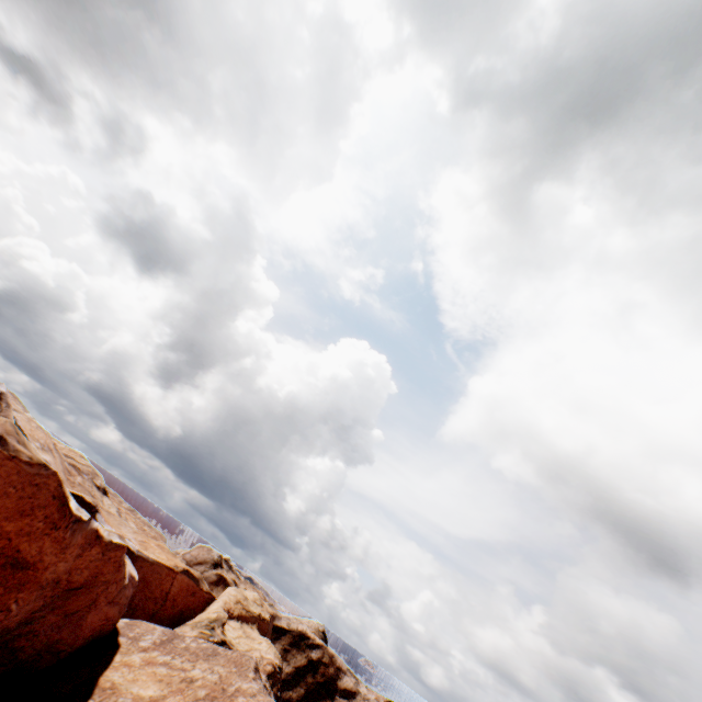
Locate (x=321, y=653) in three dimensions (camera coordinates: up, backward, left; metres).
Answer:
(-36.00, -41.81, 3.46)

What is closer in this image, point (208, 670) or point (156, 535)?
point (208, 670)

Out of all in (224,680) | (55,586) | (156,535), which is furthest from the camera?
(156,535)

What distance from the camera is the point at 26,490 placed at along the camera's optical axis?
11.6 metres

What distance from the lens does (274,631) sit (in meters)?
43.5

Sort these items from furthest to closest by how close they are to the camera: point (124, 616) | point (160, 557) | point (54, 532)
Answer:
point (160, 557), point (124, 616), point (54, 532)

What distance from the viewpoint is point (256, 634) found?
114ft

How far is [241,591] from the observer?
38.5 meters

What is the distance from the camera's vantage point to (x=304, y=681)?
130 feet

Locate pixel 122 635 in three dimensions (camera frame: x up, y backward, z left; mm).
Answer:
(-17334, -21375, 13927)

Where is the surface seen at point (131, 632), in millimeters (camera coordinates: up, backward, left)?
(-17509, -21844, 13686)

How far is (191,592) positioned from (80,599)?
19290 millimetres

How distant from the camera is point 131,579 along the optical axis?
71.4ft

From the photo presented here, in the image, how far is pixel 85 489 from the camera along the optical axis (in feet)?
126

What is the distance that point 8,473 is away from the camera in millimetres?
10898

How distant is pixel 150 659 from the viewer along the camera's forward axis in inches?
786

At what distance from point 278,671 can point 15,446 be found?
3250 cm

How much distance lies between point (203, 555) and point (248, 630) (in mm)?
20152

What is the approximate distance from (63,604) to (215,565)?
38411mm

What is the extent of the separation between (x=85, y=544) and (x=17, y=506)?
17.7 feet

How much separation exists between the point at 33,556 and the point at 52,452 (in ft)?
87.3

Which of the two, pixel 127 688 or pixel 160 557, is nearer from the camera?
pixel 127 688

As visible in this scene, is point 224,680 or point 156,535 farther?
point 156,535
